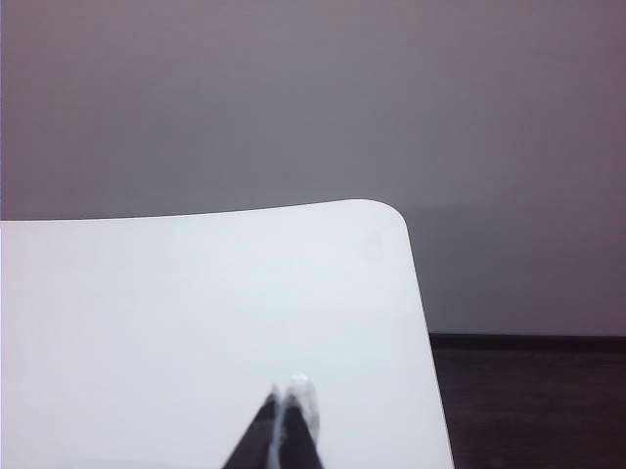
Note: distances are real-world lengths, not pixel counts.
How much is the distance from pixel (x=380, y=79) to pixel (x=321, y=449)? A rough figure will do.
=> Around 59cm
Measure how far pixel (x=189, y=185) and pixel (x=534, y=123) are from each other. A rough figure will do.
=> Around 63cm
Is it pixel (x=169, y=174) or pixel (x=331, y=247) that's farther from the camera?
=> Pixel (x=169, y=174)
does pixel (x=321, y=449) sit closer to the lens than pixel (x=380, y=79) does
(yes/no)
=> Yes
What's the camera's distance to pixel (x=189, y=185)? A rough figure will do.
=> Around 86cm
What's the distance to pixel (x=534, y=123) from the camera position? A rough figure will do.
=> Around 76cm
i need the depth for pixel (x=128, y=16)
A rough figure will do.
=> Around 67cm
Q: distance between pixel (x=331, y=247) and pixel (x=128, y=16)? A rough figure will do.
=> Around 51cm
